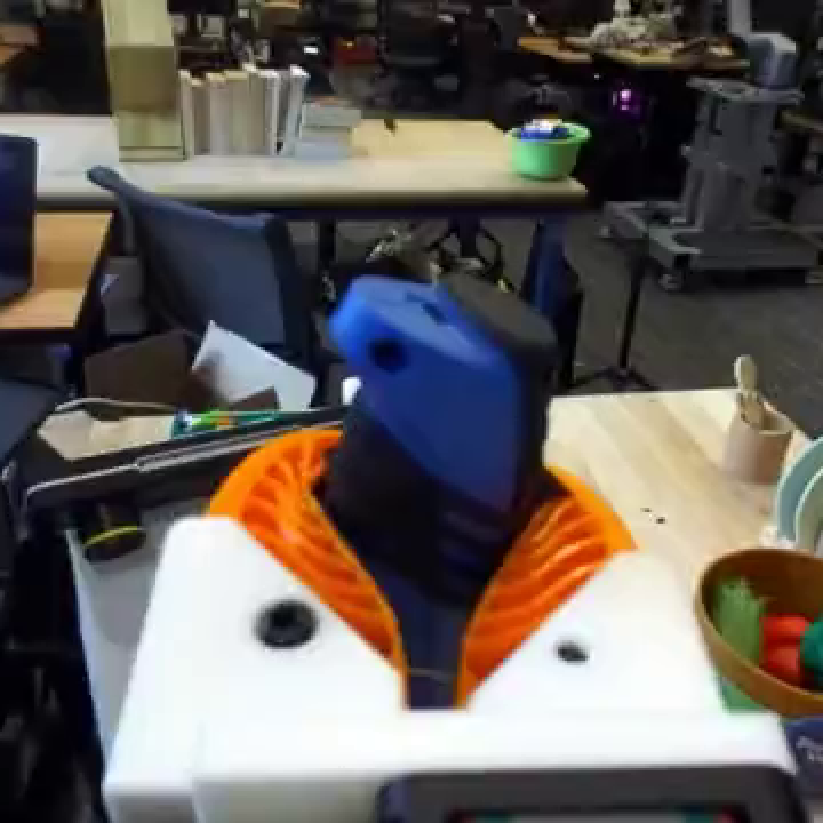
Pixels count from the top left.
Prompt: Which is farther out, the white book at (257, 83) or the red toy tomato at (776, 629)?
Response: white book

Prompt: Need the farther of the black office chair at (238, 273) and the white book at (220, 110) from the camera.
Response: white book

